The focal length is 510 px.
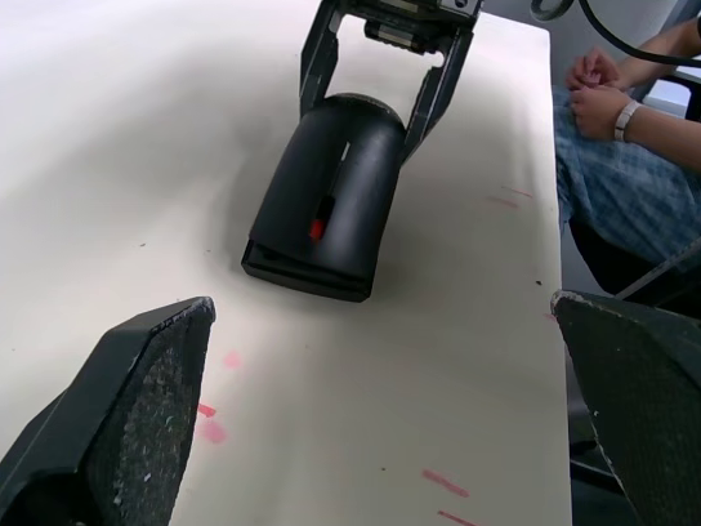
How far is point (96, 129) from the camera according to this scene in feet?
0.890

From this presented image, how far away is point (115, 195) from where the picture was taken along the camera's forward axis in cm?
23.5

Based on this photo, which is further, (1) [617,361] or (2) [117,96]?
(2) [117,96]

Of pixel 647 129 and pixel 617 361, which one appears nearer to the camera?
pixel 617 361

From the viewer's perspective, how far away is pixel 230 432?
16.0 cm

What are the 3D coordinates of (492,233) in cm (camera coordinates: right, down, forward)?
(7.8, -1.6, 27.8)

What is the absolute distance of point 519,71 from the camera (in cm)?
51.5

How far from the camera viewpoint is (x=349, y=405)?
17.8cm

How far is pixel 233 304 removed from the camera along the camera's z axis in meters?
0.201

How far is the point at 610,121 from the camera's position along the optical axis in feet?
2.891

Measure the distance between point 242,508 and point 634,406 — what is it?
111 millimetres

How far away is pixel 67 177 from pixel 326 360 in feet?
0.507

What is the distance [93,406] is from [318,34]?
242 mm

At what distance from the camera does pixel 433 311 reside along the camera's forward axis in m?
0.224

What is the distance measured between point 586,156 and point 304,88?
82.5cm

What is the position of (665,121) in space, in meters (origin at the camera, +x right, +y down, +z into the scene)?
(0.520, -0.233, 0.839)

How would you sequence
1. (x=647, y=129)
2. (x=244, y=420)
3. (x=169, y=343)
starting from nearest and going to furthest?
(x=169, y=343)
(x=244, y=420)
(x=647, y=129)

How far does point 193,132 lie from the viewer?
11.41 inches

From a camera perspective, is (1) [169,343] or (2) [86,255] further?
(2) [86,255]

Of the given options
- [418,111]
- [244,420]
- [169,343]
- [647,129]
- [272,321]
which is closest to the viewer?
[169,343]

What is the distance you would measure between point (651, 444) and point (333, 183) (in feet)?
0.549

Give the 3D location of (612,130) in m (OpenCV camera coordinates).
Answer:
(0.455, -0.229, 0.883)

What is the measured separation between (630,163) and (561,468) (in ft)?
2.921
